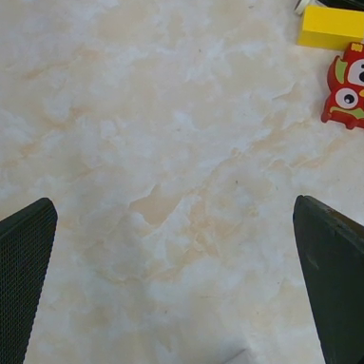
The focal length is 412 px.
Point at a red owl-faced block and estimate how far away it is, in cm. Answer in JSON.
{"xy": [362, 89], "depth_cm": 32.8}
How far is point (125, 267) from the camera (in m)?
0.33
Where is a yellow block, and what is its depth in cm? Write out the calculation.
Location: (333, 26)
Edge pixels: (329, 48), (335, 9)
Size in pixels = sqrt((335 - 329)^2 + (48 - 9)^2) = 39 px
Physical size: about 3.2 cm
Distance = focal length * physical size / size in pixels = 412 * 3.2 / 39 = 33.8 cm
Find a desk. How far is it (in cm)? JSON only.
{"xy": [145, 115], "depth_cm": 35.9}
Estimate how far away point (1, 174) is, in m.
0.36
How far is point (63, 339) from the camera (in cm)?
31.5
